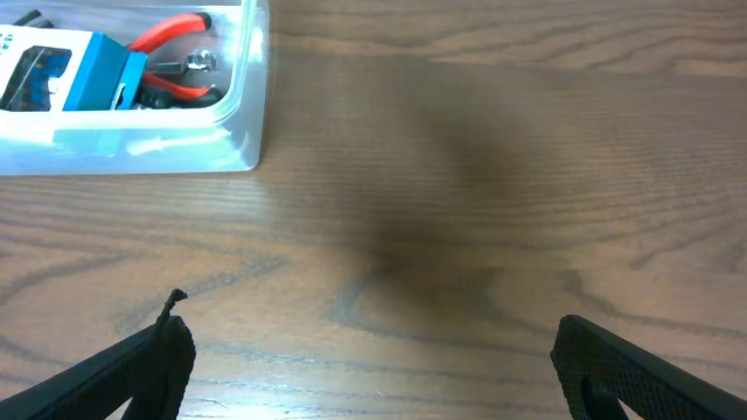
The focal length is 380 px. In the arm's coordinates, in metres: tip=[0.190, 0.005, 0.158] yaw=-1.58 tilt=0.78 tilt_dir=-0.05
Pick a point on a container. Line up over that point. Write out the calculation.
Container: pixel (203, 139)
Spot straight below the gripper: (358, 346)
Gap right in the image ≈ -0.094 m
Gap up in the image ≈ 0.112 m
Image right, in the arm's axes = (cos(yaw), sin(yaw)) = (cos(-1.58), sin(-1.58)) = (-0.009, -1.000)
Image up, in the arm's axes = (-sin(yaw), cos(yaw)) = (1.000, -0.009)
Move = gap right * image right + gap up * image up = -0.094 * (-0.009, -1.000) + 0.112 * (1.000, -0.009) = (0.113, 0.093) m
Target = tip + move = (0.190, 0.005) + (0.113, 0.093) = (0.303, 0.098) m
Distance to move = sqrt(0.113^2 + 0.093^2) = 0.146 m
Lined up already (within 0.02 m)? 0.146 >= 0.02, so no
